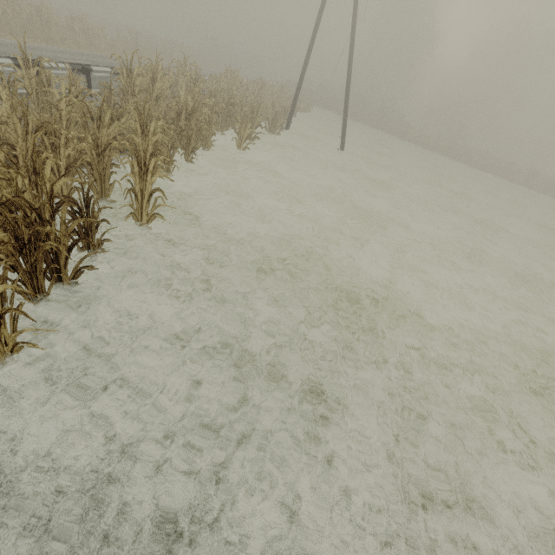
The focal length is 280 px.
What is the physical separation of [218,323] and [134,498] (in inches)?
89.4

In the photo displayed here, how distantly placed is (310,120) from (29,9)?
22291 millimetres

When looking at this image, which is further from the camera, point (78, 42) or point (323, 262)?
point (78, 42)

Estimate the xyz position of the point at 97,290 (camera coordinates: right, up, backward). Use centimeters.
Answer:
(-269, -19, -414)

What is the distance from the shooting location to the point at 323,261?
268 inches

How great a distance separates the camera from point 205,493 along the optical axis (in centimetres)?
267

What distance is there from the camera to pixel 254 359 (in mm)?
4023

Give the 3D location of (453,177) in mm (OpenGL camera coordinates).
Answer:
(15769, 8950, -24797)

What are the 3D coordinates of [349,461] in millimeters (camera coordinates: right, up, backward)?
(862, -2193, -3303)

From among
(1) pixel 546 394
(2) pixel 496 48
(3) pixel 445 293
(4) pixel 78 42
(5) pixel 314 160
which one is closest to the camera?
(1) pixel 546 394

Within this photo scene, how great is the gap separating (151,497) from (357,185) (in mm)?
13714

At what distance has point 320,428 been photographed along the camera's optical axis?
3510 mm

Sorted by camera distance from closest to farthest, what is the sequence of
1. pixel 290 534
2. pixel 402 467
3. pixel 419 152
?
pixel 290 534 → pixel 402 467 → pixel 419 152

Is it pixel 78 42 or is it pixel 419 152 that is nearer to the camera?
pixel 78 42

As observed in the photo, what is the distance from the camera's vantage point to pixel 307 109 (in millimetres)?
28891

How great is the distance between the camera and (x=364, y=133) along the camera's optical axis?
3400 centimetres

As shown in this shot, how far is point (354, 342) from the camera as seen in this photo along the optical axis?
490cm

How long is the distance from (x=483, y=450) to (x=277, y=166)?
11293 millimetres

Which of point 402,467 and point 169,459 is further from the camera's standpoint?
point 402,467

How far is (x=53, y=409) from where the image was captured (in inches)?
112
